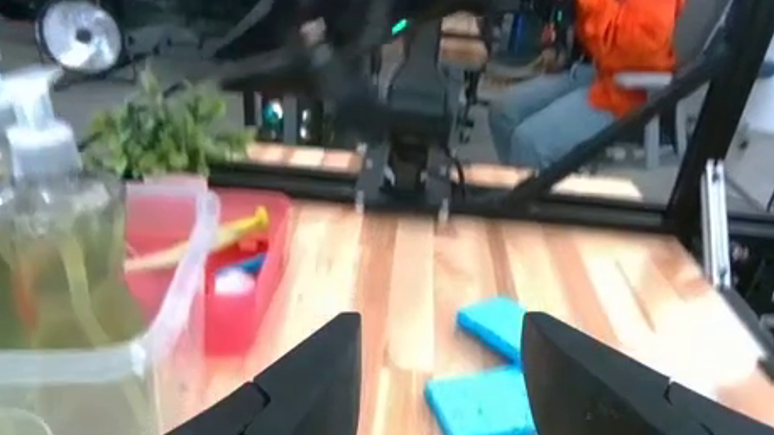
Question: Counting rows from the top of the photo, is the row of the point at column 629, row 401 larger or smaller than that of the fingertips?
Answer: Larger

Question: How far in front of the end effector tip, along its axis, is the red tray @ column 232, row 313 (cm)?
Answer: 29.7 cm

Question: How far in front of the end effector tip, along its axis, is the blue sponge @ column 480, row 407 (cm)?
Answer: 24.8 cm

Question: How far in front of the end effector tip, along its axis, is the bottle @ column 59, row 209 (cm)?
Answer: 14.1 cm

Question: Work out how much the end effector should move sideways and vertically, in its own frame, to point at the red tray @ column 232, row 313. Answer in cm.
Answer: 14.2 cm to the left, 14.6 cm down

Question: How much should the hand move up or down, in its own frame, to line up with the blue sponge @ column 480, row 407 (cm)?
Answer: 19.9 cm down

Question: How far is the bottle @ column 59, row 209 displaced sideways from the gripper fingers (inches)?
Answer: 6.4 in to the left

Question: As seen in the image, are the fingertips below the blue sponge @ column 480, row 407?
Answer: No

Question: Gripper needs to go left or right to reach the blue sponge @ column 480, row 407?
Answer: Right

